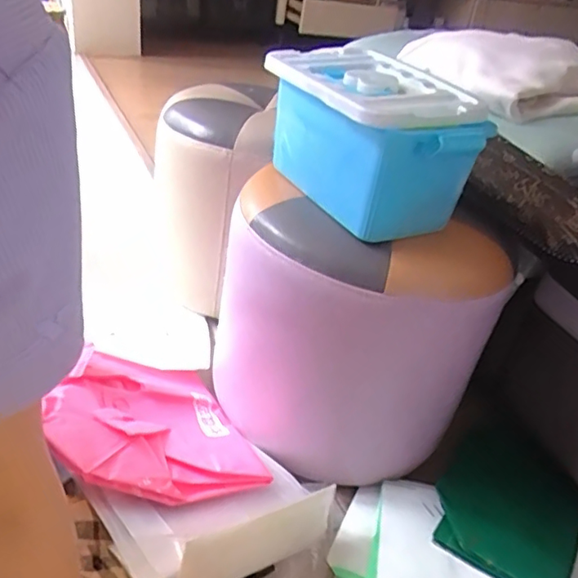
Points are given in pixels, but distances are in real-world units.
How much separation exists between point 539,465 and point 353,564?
0.342 meters

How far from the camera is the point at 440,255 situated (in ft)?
2.078

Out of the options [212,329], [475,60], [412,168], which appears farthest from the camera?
[212,329]

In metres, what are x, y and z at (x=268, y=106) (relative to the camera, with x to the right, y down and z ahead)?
(-0.036, -0.332, 1.037)

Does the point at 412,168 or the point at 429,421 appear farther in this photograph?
the point at 429,421

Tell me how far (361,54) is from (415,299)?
353mm

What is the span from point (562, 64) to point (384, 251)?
0.479m

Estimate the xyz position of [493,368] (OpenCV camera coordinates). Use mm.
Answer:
(329, 128, 918)

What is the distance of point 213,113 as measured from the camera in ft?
3.101

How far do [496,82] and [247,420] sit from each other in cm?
59.7

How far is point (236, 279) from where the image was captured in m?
0.745

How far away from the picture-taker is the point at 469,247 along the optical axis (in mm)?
656

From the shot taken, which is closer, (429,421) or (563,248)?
(563,248)

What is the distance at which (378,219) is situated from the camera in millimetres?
605

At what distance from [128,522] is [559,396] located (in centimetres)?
59.4

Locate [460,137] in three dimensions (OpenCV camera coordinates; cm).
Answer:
(16.8, -14.8, 55.9)

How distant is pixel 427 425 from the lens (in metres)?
0.775

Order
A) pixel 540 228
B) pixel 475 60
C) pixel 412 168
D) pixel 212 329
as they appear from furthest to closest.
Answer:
1. pixel 212 329
2. pixel 475 60
3. pixel 540 228
4. pixel 412 168

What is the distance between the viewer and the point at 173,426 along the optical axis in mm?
727

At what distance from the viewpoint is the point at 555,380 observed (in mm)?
807

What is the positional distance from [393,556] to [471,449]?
0.313 m

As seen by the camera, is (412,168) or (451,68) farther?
(451,68)

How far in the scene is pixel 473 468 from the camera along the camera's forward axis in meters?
0.890
